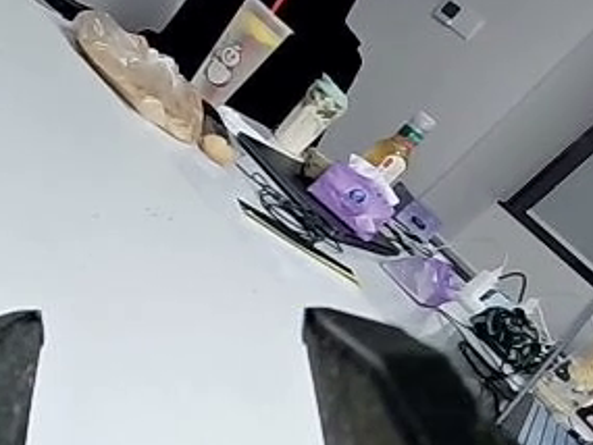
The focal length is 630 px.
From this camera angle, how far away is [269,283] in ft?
1.631

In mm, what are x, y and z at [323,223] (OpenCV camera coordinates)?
(33, 3, 818)

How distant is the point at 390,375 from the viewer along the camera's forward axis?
7.5cm

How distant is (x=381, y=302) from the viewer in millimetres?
727

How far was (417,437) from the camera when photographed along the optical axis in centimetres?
6.6

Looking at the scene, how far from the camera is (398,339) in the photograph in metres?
0.085

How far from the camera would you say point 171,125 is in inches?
26.38

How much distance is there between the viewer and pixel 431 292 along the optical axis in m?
0.892

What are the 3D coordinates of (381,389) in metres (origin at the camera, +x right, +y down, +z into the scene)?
(0.010, 0.019, 0.073)

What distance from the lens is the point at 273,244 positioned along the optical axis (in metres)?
0.596

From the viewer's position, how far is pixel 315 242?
0.716 metres
